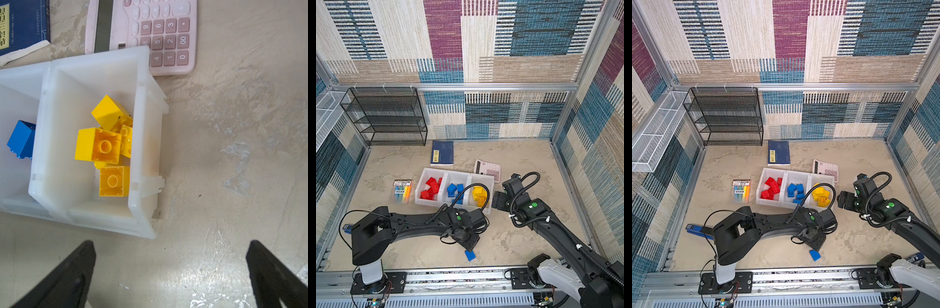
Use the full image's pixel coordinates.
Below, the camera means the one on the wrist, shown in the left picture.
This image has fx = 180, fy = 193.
Does the white containers at (97,62) or the surface at (165,192) sit farther from the camera? Reply in plain English. I think the surface at (165,192).
Figure out whether the surface at (297,225) or the surface at (189,17) is nearer the camera. Reply in plain English. The surface at (297,225) is the nearer one.
Does the surface at (179,148) sit beyond the 0.5 m mark from the camera? Yes or no? No.
